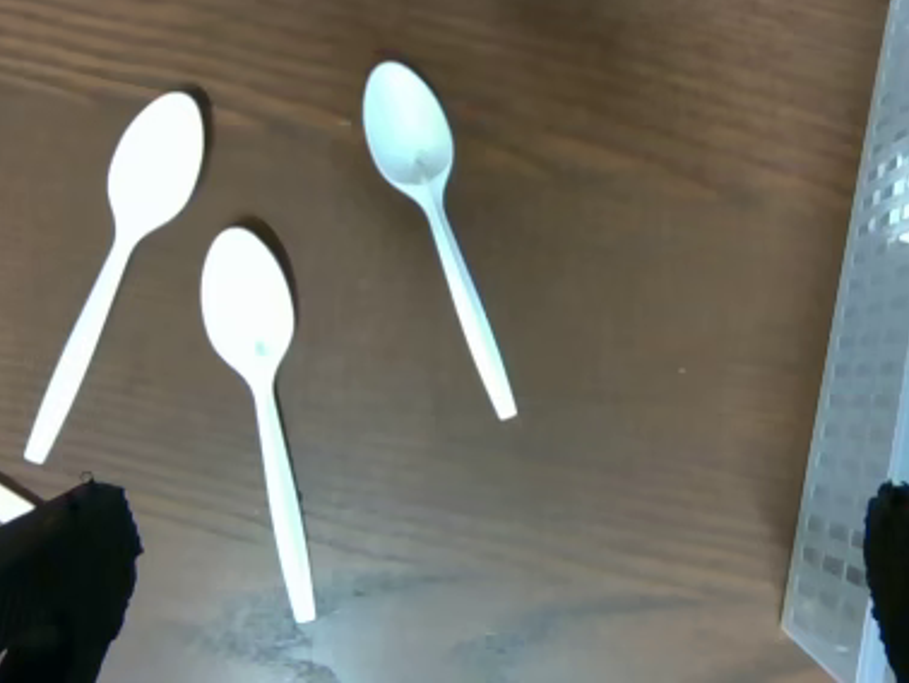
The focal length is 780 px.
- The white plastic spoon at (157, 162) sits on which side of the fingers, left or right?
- Left
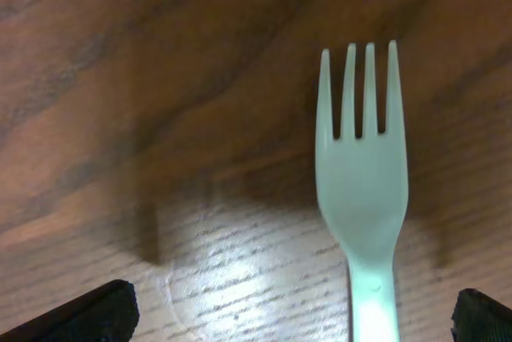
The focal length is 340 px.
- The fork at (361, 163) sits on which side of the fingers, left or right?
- Right
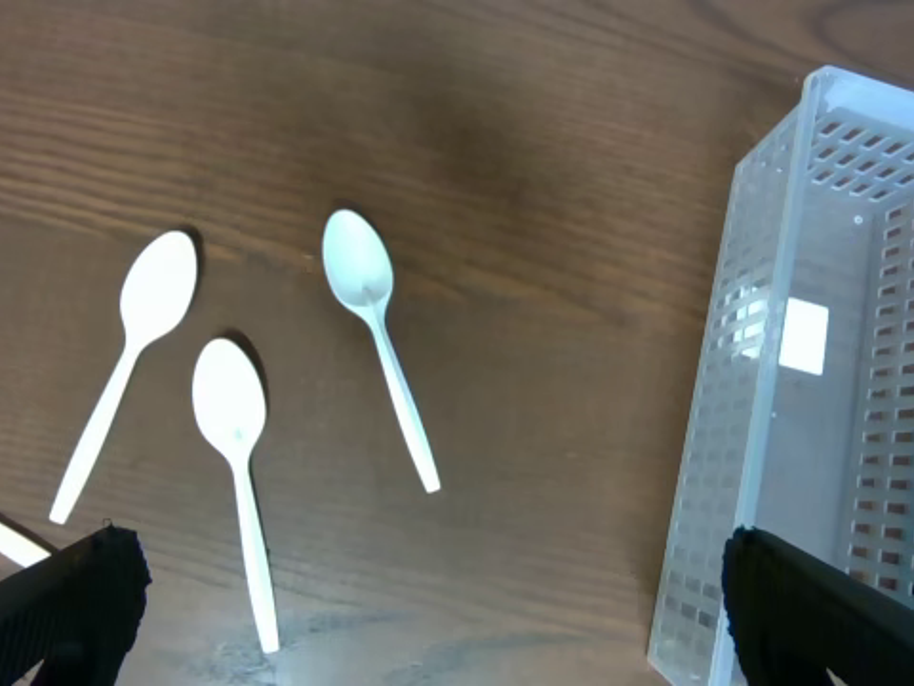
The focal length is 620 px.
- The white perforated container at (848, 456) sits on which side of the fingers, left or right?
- Right
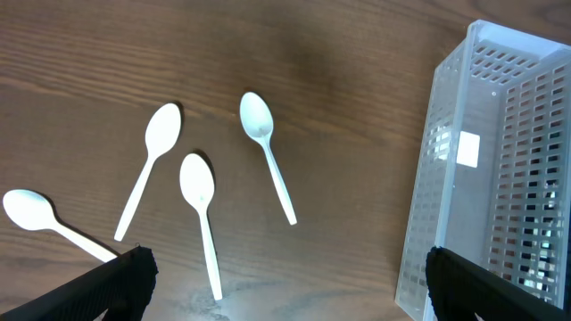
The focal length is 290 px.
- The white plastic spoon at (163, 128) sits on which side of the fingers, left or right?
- Left
